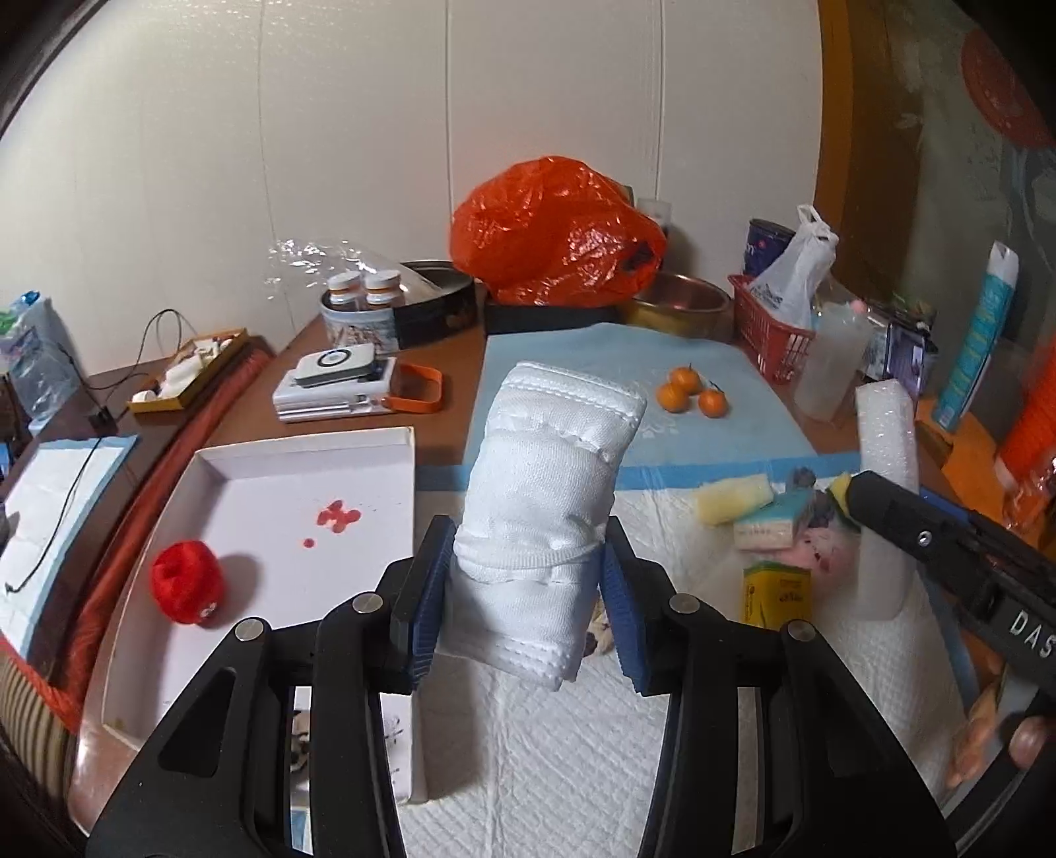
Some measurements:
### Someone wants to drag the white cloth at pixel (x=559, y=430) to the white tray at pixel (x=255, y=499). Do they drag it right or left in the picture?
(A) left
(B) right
A

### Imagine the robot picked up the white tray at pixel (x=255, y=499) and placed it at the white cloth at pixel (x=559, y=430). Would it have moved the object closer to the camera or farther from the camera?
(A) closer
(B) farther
A

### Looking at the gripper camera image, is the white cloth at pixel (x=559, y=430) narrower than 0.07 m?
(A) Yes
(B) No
A

